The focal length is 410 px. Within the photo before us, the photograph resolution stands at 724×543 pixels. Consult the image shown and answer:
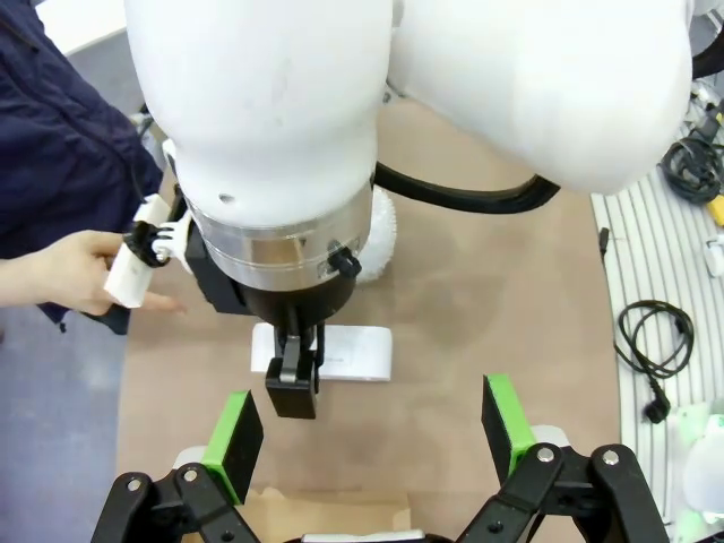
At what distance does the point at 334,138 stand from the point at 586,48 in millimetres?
83

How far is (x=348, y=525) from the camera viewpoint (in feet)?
0.99

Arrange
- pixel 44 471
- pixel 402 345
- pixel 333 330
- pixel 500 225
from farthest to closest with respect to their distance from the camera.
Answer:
pixel 44 471 → pixel 500 225 → pixel 402 345 → pixel 333 330

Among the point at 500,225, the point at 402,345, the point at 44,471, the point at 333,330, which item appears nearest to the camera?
the point at 333,330

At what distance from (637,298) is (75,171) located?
2.891 feet

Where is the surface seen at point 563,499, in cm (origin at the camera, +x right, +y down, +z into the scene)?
(5.1, 5.7, 8.6)

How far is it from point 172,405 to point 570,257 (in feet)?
1.67

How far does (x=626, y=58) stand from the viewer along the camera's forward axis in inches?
3.47

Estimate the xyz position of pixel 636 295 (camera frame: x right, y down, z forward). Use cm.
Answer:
(43.6, 2.9, 56.7)

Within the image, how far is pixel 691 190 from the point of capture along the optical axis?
593 millimetres

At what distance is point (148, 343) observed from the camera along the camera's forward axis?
461 mm

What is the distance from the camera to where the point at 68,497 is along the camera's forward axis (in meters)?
1.24

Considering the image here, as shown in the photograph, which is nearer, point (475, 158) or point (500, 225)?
point (500, 225)

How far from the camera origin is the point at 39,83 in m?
0.38

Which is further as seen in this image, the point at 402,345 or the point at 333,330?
the point at 402,345

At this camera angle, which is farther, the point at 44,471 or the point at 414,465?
the point at 44,471

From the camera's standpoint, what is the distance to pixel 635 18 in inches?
3.14

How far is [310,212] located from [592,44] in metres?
0.11

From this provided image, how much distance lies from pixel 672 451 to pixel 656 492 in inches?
2.69

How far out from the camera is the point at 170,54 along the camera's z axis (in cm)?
9.0

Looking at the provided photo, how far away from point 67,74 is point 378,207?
0.51 metres

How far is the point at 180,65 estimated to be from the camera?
0.09 m

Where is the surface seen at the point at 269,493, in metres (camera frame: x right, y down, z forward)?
(-0.085, 0.190, 0.322)
